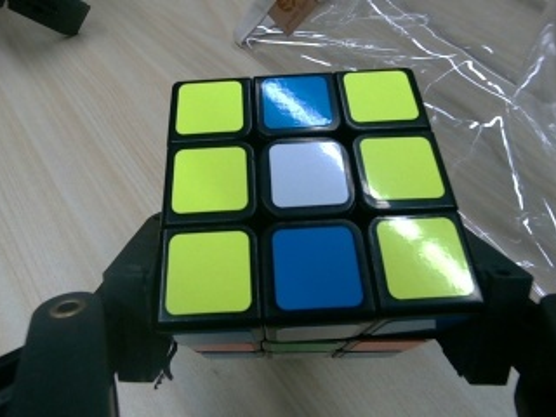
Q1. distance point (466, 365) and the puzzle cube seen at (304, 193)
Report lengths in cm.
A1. ~4.6 cm

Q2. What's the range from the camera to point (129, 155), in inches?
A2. Depth: 7.6 in.

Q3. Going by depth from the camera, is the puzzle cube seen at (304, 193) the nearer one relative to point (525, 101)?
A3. yes

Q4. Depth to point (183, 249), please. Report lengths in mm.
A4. Looks like 70 mm.

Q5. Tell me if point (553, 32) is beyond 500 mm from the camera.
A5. no

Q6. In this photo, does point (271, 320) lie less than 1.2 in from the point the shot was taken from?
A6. no

